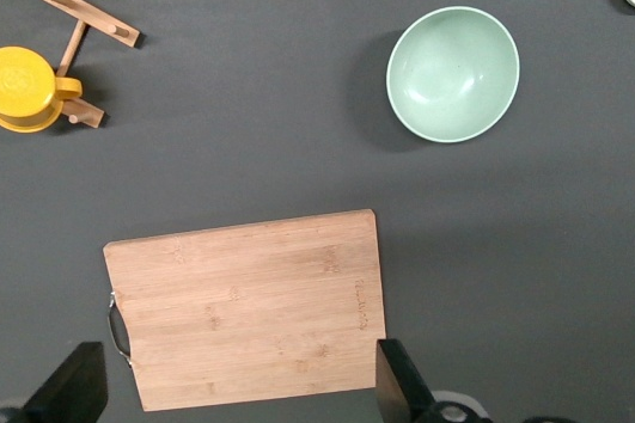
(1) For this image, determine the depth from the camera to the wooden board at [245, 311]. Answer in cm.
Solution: 58.2 centimetres
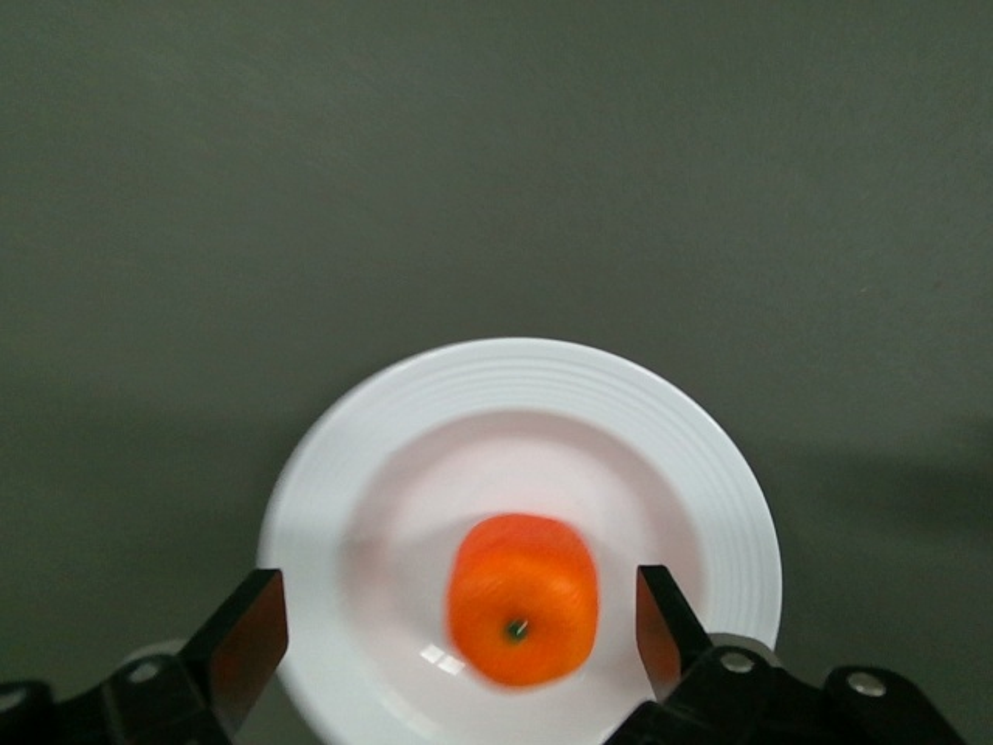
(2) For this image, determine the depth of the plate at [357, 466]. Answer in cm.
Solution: 26.2 centimetres
